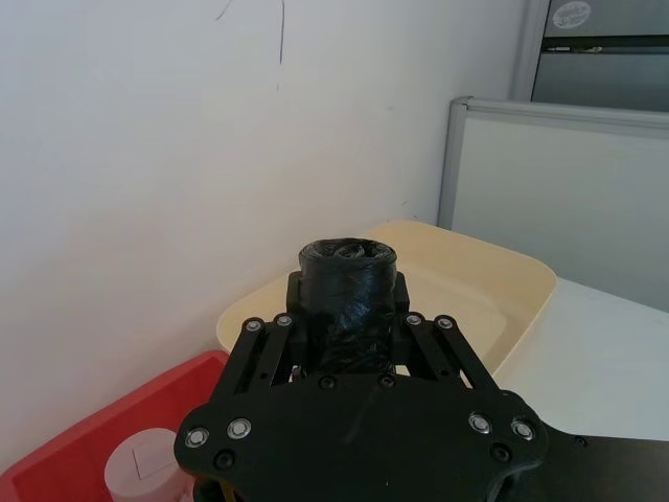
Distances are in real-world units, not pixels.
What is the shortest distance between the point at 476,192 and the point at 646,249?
0.28 metres

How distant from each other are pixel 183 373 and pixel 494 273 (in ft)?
1.45

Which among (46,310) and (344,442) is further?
(46,310)

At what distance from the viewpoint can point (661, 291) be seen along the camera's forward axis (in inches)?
25.28

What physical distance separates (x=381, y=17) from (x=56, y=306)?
0.48m

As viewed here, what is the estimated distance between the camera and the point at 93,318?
372mm

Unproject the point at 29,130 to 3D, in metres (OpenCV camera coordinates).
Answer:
(-0.221, -0.089, 0.295)

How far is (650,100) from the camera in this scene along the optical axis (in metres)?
0.77

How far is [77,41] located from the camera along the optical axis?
29.3 cm

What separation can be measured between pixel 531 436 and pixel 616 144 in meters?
0.67

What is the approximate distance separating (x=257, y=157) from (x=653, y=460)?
0.43 meters

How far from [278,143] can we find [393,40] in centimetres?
23.1

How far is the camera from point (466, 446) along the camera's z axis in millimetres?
89

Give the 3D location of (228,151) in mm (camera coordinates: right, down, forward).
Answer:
(-109, -105, 426)

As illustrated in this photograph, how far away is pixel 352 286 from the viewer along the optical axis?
148 millimetres

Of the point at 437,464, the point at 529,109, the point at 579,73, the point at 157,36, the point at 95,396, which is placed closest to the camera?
the point at 437,464

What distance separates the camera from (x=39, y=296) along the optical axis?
0.33 m

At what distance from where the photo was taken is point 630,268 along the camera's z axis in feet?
2.15

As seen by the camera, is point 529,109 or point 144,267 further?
point 529,109

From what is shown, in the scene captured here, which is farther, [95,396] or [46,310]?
[95,396]

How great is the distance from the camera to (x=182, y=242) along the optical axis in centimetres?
42.6

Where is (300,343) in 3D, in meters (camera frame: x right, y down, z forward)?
(-0.012, 0.033, 0.149)

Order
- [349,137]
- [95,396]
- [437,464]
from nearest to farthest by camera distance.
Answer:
[437,464], [95,396], [349,137]
